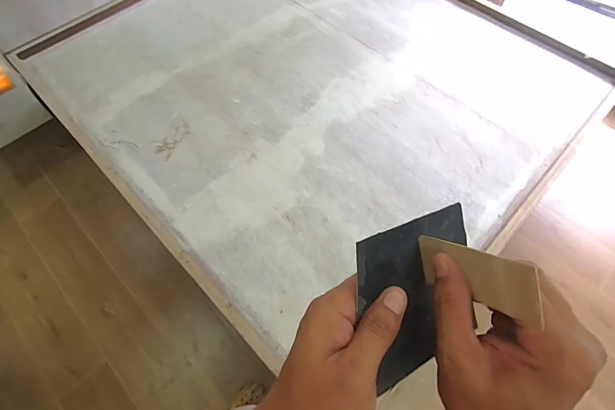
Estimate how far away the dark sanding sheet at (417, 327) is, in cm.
26.3
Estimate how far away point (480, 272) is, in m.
0.216
